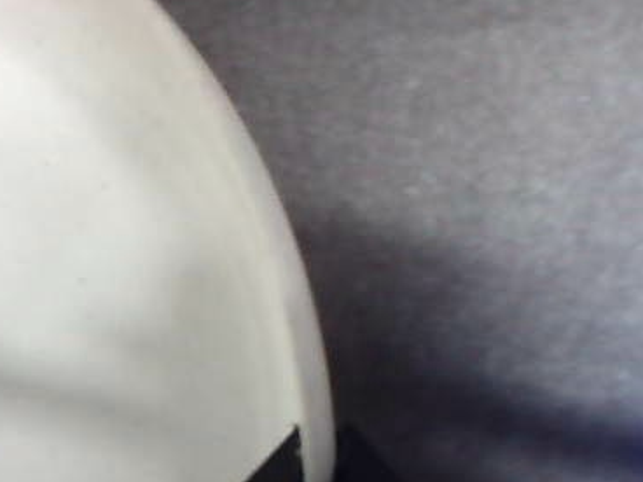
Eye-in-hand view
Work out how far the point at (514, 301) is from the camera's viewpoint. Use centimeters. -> 14.6 cm
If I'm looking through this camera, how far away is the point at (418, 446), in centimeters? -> 15.2 cm
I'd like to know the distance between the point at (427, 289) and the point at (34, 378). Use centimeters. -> 8.9 cm
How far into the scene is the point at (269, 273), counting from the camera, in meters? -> 0.135 m
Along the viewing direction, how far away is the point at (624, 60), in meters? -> 0.141 m
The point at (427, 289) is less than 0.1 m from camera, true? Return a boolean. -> false
